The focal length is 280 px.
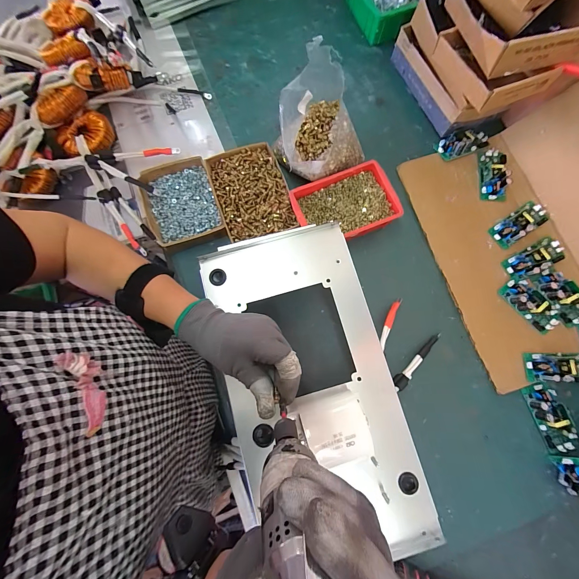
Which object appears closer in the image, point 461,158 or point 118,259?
point 118,259

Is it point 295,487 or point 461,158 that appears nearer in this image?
point 295,487

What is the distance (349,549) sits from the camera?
0.11 m

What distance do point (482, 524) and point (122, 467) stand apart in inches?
23.27

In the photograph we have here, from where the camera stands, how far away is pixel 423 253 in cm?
59.2

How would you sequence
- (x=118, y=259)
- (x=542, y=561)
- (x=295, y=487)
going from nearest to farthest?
(x=295, y=487)
(x=118, y=259)
(x=542, y=561)

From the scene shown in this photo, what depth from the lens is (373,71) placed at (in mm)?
667

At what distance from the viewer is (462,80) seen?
0.54m

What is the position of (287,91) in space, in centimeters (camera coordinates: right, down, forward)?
(-0.5, -36.3, 50.6)

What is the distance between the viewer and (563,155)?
0.56 metres

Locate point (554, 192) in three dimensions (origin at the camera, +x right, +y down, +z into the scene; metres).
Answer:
(0.556, -0.204, 0.579)

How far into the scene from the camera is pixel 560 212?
57.5 centimetres

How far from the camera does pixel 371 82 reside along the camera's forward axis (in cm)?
66.4

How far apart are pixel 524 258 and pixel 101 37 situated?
40.33 inches

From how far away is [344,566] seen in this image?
0.11 meters

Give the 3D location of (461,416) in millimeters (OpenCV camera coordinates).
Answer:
(326, 241, 524)

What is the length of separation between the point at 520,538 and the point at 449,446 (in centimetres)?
17.5

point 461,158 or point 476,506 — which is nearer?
point 476,506

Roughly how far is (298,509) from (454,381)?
1.694 ft

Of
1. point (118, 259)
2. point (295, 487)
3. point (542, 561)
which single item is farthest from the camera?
point (542, 561)

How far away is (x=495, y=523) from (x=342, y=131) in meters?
0.77

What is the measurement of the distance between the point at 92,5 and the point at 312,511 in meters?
1.04

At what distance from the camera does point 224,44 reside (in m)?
0.69
